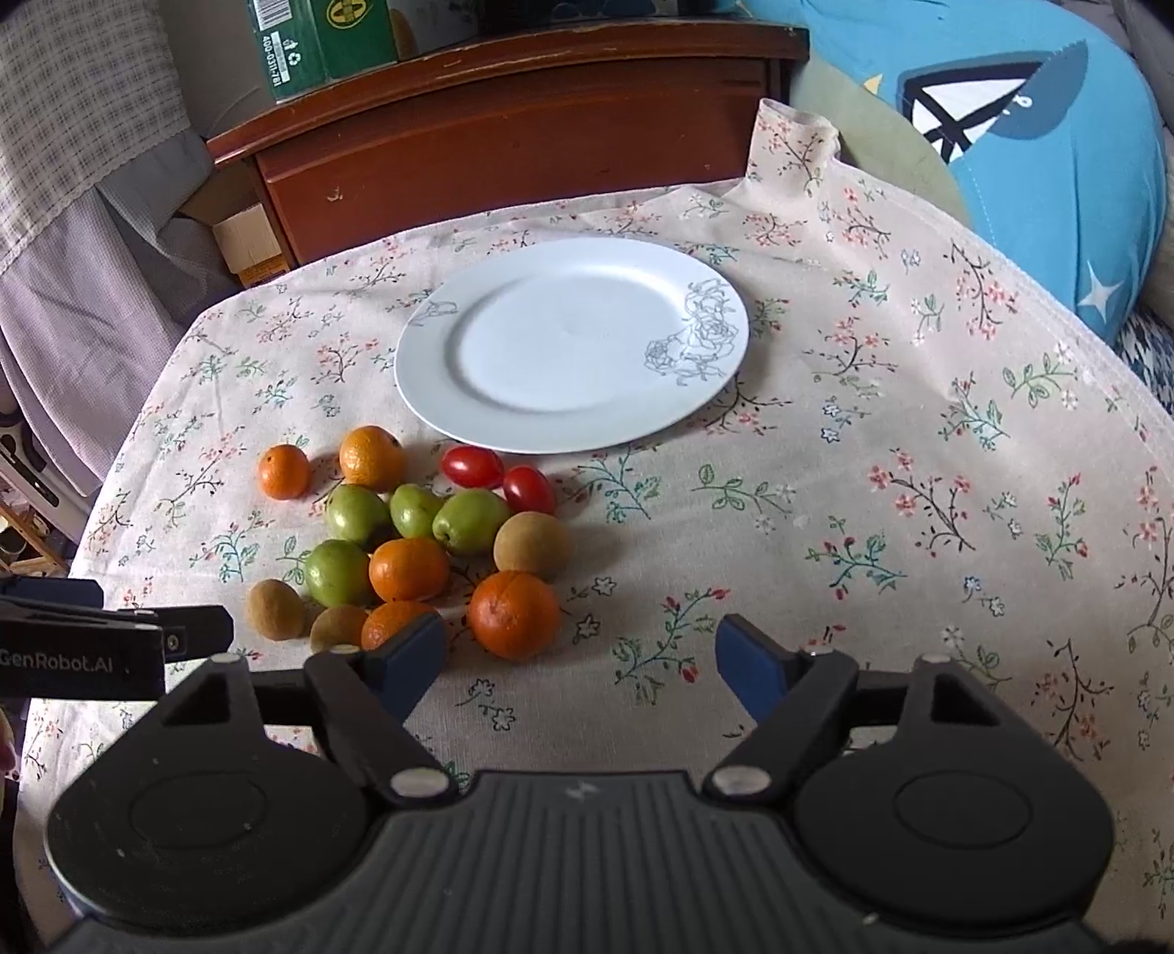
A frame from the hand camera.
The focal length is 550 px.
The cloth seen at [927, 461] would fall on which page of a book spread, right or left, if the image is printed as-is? right
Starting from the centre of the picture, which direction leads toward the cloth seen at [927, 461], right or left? right
